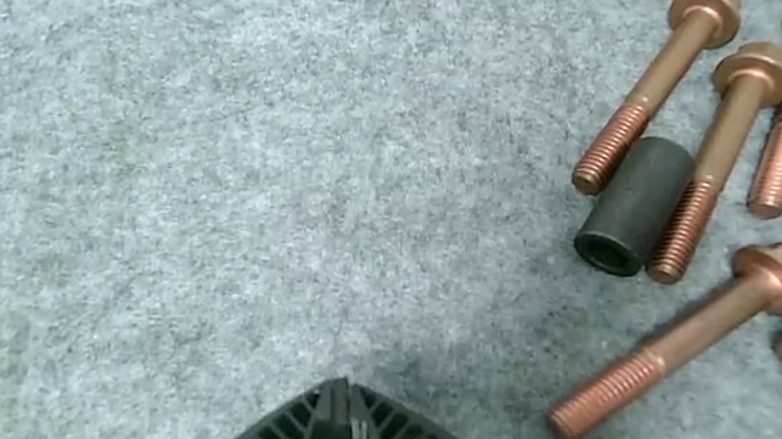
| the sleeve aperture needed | 2 cm |
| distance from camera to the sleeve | 16 cm |
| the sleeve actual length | 4 cm |
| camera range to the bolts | 15 cm |
